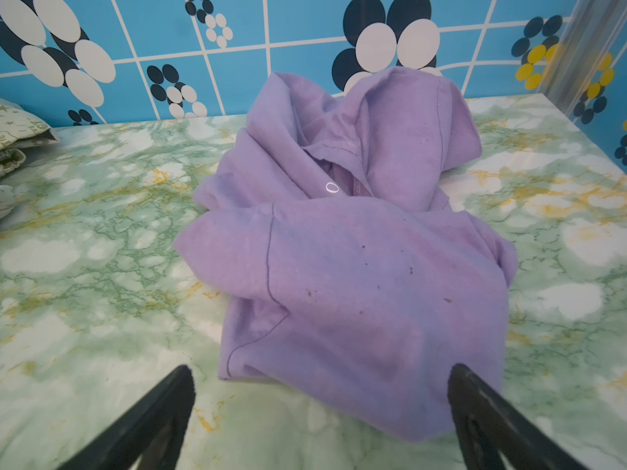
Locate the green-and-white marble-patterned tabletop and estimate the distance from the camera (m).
(64, 264), 0.247 metres
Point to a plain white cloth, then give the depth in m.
I don't see the plain white cloth anywhere in the frame.
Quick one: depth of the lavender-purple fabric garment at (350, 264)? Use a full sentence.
From the look of it, the lavender-purple fabric garment at (350, 264) is 0.141 metres from the camera.
